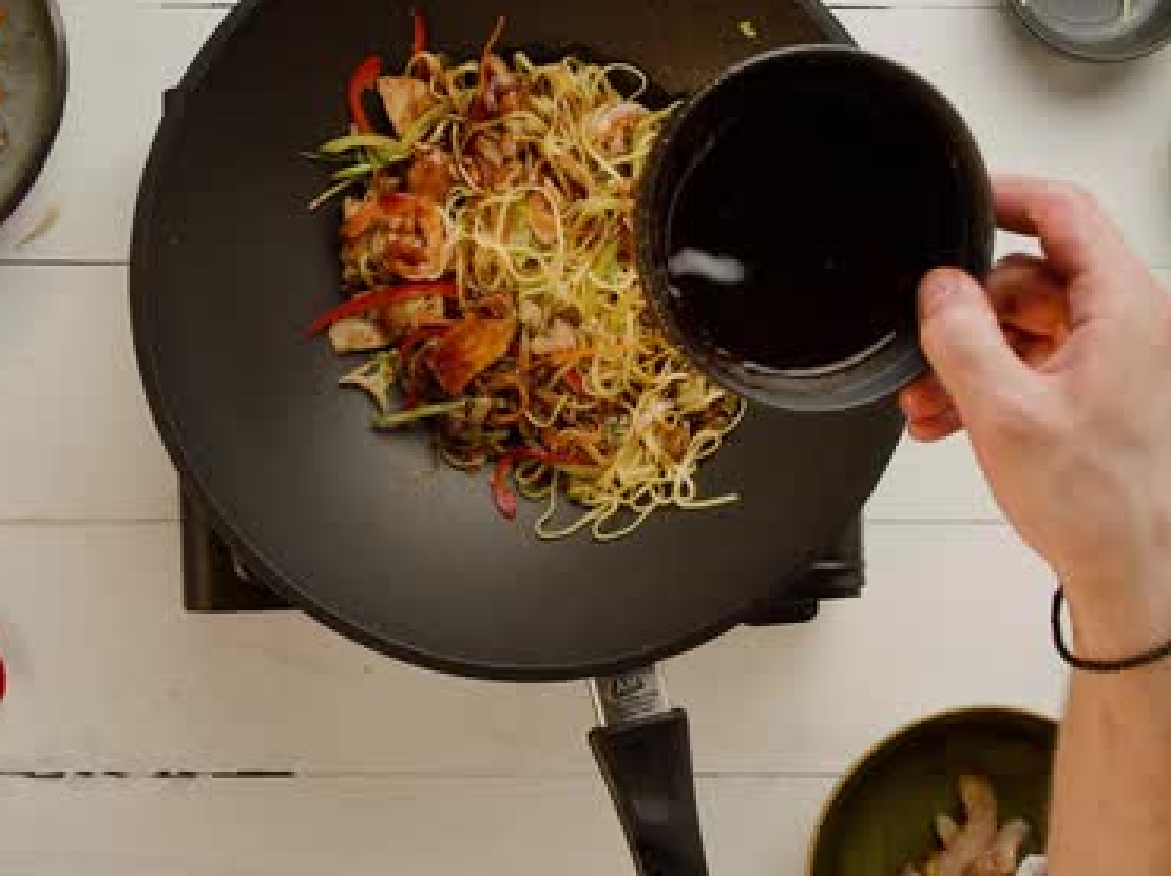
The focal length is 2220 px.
the black bowl of dark sauce at (x=808, y=226) measured width (metres) ... 0.124
sensor-to-beaded bracelet distance (metres) ... 0.836
sensor-to-black bowl of dark sauce at (x=808, y=226) distance (metres) ... 0.803
